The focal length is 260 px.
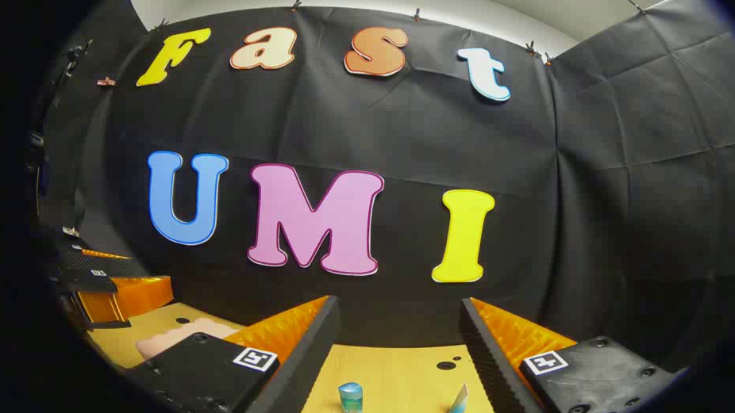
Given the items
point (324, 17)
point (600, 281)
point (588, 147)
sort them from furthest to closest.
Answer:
1. point (324, 17)
2. point (588, 147)
3. point (600, 281)

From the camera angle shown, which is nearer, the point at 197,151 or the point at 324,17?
the point at 197,151

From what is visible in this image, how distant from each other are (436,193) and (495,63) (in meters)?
0.67

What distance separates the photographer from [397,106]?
69.3cm

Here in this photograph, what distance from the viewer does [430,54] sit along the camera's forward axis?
72.5 centimetres

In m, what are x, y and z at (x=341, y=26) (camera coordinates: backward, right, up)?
(-0.713, -0.124, 0.744)

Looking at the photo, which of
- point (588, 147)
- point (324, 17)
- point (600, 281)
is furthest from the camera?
point (324, 17)

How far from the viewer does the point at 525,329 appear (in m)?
0.09

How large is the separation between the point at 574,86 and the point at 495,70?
1.281 feet

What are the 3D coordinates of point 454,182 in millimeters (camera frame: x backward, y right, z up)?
(-676, 242, 74)

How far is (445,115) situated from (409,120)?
0.12m

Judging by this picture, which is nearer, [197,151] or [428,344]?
[197,151]

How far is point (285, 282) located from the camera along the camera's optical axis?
2.164 feet

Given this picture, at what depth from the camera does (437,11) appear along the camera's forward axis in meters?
0.89

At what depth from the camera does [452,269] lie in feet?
2.19

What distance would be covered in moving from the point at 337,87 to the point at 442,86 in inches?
13.23

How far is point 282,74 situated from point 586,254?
1.17m

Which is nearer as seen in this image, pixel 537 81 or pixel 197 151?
pixel 197 151

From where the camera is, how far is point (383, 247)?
65.6cm

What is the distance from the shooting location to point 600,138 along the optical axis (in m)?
0.57

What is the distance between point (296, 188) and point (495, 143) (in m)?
0.61

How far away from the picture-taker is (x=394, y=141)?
67.6cm

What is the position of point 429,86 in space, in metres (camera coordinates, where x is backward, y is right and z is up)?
(-0.707, 0.190, 0.435)
